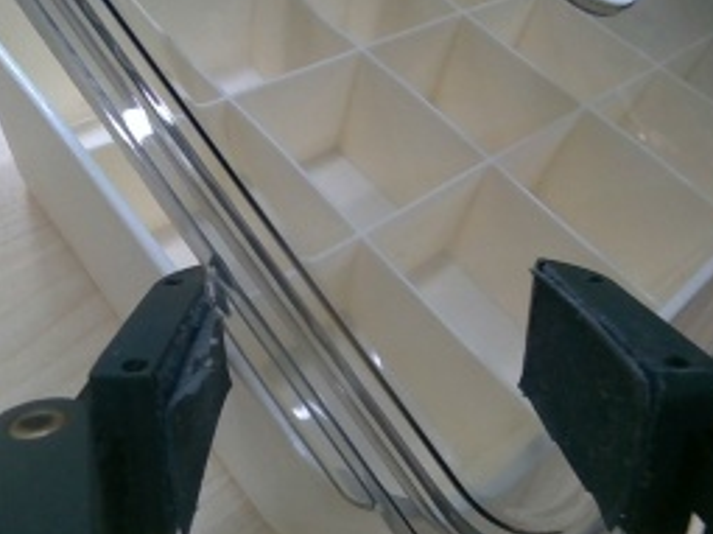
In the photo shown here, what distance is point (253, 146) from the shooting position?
18.6 centimetres

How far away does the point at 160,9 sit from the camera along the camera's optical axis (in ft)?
0.713

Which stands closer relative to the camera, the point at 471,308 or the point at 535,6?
the point at 471,308

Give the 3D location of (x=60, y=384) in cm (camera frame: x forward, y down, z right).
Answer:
(16.9, 3.4, -8.6)

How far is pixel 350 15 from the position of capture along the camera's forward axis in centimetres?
27.9

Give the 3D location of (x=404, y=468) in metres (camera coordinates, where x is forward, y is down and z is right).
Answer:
(0.082, 0.027, 0.006)

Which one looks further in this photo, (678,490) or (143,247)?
(143,247)

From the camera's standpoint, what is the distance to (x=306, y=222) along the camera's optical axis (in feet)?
0.588

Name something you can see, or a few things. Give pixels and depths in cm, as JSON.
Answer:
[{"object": "lid", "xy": [146, 88], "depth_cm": 9.6}]

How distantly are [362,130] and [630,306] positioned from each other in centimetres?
15.9

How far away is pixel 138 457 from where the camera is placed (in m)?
0.068

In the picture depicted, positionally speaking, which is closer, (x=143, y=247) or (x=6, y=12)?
(x=143, y=247)

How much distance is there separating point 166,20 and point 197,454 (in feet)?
0.624

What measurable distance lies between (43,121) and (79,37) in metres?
0.037

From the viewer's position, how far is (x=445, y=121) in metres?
0.202

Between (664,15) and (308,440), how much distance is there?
0.294m

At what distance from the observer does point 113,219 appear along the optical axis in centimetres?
11.5

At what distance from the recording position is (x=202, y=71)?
0.192 metres
